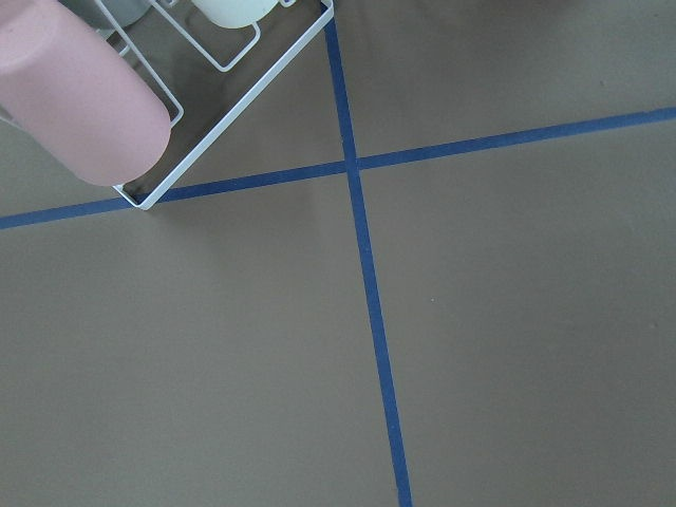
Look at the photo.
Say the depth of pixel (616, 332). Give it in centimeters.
37.1
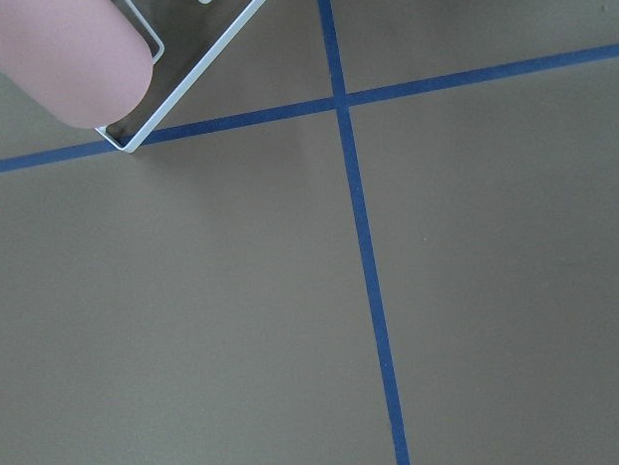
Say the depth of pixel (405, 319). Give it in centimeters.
35.6
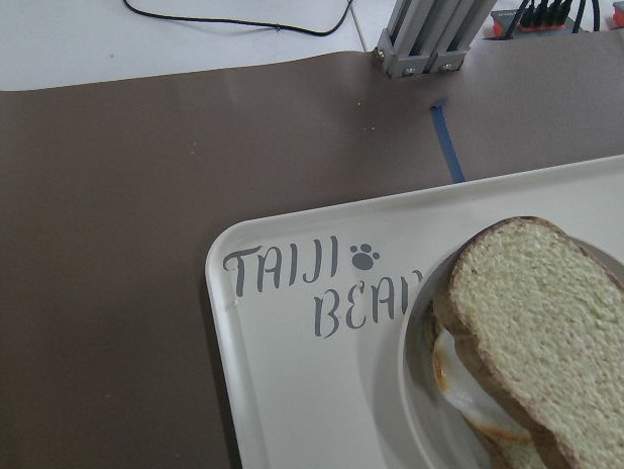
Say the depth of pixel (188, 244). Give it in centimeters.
31.7
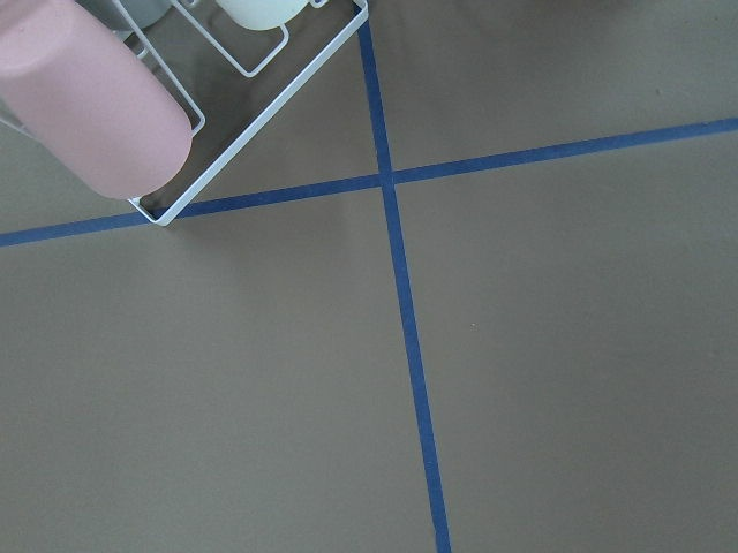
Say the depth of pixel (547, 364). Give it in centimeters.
37.9
